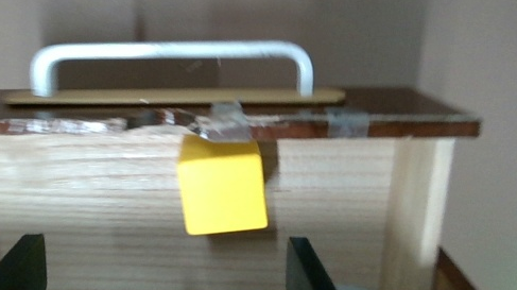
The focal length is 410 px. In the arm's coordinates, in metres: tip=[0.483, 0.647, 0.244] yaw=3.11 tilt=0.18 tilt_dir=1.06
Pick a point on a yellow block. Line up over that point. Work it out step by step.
Yellow block: pixel (220, 174)
Where the gripper would land: (188, 166)
Gap right in the picture ≈ 0.018 m
Gap up in the picture ≈ -0.005 m
Picture right, in the arm's axes = (cos(yaw), sin(yaw)) = (cos(3.11), sin(3.11)) = (-1.000, 0.032)
Picture up, in the arm's axes = (-sin(yaw), cos(yaw)) = (-0.032, -1.000)
Move = gap right · picture right + gap up · picture up = 0.018 · (-1.000, 0.032) + (-0.005) · (-0.032, -1.000) = (-0.018, 0.006) m
New position = tip + move = (0.483, 0.647) + (-0.018, 0.006) = (0.465, 0.653) m
Distance to move = √((-0.018)² + 0.006²) = 0.019 m
Lined up before moving (within 0.02 m)? 0.019 < 0.02, so yes
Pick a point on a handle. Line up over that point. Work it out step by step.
Handle: pixel (42, 66)
Where the gripper would land: (188, 166)
Gap right in the picture ≈ -0.088 m
Gap up in the picture ≈ 0.054 m
Picture right, in the arm's axes = (cos(yaw), sin(yaw)) = (cos(3.11), sin(3.11)) = (-1.000, 0.032)
Picture up, in the arm's axes = (-sin(yaw), cos(yaw)) = (-0.032, -1.000)
Move = gap right · picture right + gap up · picture up = -0.088 · (-1.000, 0.032) + 0.054 · (-0.032, -1.000) = (0.086, -0.057) m
New position = tip + move = (0.483, 0.647) + (0.086, -0.057) = (0.569, 0.590) m
Distance to move = √(0.086² + (-0.057)²) = 0.103 m
Lined up before moving (within 0.02 m)? 0.103 ≥ 0.02, so no
